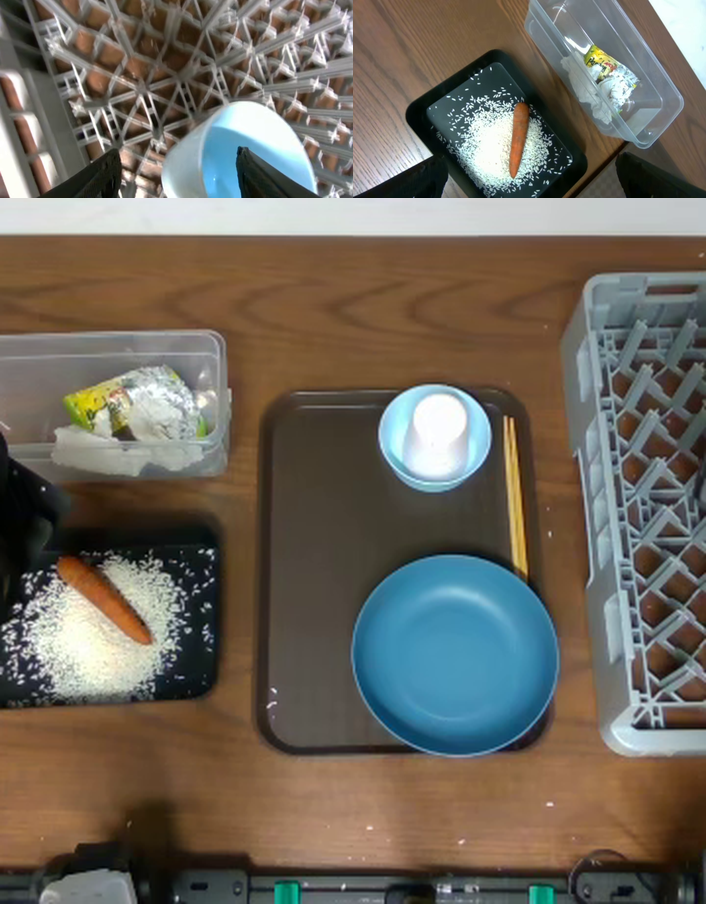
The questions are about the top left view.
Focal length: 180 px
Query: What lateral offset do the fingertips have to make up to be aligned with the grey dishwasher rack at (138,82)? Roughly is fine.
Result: Approximately 5 cm to the left.
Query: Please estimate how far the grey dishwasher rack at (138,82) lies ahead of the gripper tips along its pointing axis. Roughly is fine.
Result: Estimated 15 cm.
